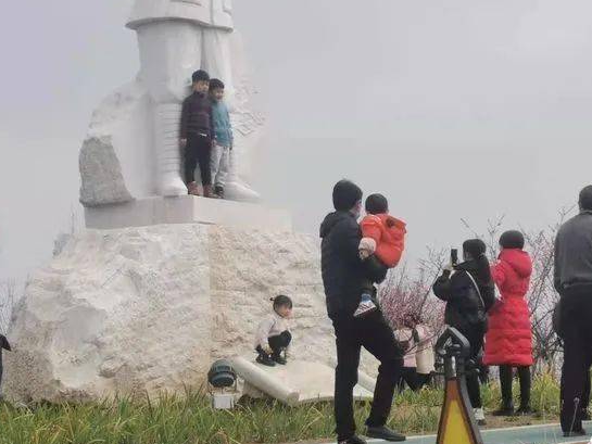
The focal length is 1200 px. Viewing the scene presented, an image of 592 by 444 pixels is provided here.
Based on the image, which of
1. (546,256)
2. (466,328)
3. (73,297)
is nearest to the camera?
(466,328)

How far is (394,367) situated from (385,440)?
30.1 inches

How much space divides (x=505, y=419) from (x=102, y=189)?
4.59m

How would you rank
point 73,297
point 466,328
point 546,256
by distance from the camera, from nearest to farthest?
1. point 466,328
2. point 73,297
3. point 546,256

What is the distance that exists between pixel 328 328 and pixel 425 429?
10.3ft

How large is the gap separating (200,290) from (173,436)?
288 centimetres

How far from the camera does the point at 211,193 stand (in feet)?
39.2

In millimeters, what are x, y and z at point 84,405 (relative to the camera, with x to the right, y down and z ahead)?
(-1844, 1599, 10412)

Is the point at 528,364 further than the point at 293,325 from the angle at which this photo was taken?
No

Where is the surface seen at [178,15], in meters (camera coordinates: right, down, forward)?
(-1.16, -2.03, 11.78)

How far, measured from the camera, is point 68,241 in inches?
473

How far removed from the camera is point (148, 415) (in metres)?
9.40

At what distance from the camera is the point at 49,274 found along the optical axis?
11548 millimetres

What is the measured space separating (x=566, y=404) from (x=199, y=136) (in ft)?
16.9

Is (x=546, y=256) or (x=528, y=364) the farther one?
(x=546, y=256)

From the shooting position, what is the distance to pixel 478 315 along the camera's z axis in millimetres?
9062

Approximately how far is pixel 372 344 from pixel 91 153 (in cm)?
526

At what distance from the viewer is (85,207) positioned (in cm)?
1229

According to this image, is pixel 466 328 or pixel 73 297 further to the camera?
pixel 73 297

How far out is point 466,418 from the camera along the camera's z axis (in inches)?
227

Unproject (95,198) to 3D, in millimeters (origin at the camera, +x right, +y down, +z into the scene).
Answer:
(-2021, -240, 12013)

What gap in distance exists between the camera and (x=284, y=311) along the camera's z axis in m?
11.3

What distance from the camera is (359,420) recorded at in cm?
965
